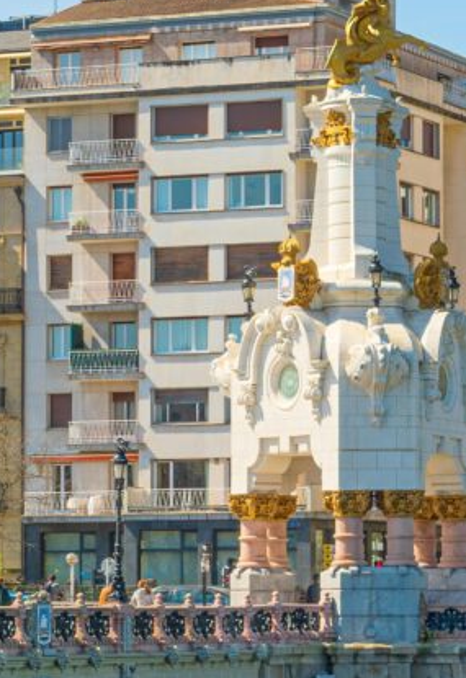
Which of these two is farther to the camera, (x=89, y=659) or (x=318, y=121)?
(x=318, y=121)

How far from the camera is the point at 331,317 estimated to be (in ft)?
195

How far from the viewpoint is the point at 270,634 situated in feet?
189

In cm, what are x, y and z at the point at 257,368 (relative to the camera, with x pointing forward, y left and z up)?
(5999, -52, -62)

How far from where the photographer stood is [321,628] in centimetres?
5934

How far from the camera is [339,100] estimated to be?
6077cm

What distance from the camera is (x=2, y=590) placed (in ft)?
189

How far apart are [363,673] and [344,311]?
24.9 ft

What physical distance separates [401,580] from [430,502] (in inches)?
80.2

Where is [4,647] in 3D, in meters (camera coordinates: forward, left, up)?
(48.75, 3.95, -5.33)

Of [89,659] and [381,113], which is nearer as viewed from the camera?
[89,659]

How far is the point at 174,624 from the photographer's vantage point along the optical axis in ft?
180

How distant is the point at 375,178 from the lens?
61.0 m

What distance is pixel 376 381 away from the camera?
5804 centimetres

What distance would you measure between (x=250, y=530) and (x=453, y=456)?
4.70 m

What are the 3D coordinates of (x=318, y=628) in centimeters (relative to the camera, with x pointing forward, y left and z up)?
(5937, -179, -606)

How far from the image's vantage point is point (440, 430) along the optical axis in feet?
196

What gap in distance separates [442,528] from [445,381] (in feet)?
17.8

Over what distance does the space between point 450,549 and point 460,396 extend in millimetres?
3414

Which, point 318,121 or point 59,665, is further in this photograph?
point 318,121

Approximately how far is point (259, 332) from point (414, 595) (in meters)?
6.40
